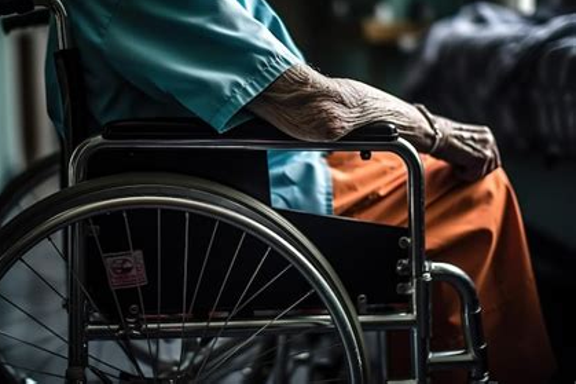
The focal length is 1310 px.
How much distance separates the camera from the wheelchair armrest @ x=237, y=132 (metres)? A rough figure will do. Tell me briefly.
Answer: Roughly 1.7 m.
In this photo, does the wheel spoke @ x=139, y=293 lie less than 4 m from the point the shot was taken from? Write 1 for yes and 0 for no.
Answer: 1
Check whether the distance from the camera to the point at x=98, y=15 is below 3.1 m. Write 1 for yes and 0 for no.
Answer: 1
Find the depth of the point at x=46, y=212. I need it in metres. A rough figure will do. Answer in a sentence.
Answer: I'd say 1.7 m.
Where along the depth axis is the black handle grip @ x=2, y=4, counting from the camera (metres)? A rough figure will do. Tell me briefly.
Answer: Roughly 1.7 m from the viewpoint.
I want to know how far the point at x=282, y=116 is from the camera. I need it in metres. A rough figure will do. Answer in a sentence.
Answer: The depth is 1.7 m.
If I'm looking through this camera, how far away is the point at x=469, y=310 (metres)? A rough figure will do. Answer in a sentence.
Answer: The depth is 1.8 m.
